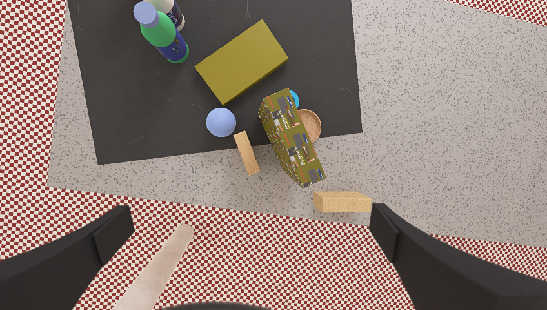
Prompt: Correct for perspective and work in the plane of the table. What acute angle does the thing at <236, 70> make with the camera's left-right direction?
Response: 36 deg

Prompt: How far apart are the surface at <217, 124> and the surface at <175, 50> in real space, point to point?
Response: 5.8 inches

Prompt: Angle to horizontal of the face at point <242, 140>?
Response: 0 deg

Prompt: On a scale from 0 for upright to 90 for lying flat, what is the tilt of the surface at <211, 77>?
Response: 90 deg

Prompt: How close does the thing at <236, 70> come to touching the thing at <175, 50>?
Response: 1.1 inches

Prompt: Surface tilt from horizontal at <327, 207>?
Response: 0 deg

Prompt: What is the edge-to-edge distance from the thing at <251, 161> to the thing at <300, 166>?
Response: 1.5 inches

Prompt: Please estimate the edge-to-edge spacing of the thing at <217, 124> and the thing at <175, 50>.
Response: 4.6 inches

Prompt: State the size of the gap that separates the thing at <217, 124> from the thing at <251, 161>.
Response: 0.3 inches

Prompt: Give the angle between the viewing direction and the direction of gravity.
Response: 7 deg

